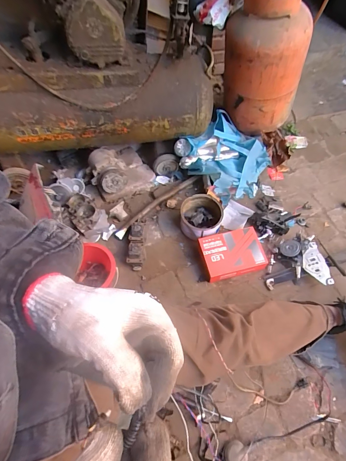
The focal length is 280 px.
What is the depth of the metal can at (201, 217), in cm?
103.9
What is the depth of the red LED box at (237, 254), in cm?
99.6
